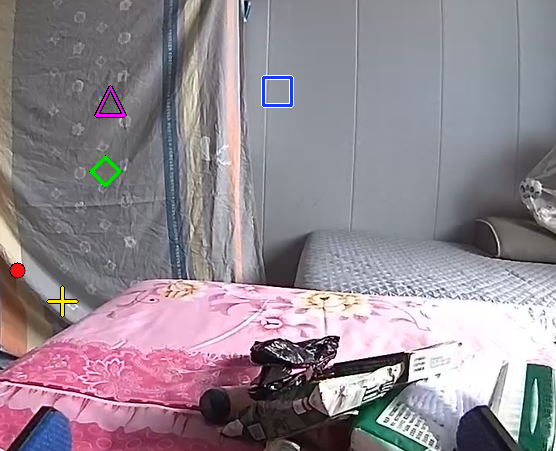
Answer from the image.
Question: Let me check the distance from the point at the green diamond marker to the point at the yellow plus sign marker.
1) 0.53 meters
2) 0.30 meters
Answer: 1

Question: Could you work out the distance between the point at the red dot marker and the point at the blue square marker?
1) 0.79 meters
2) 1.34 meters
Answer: 2

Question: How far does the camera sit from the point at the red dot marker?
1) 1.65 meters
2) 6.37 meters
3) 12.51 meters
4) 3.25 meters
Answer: 1

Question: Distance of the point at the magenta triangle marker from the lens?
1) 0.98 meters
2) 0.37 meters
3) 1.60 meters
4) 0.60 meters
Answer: 3

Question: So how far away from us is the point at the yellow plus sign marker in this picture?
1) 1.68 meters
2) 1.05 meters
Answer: 1

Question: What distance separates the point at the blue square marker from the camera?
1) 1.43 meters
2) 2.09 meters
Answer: 2

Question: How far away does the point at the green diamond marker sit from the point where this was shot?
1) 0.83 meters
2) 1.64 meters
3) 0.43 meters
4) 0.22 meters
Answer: 2

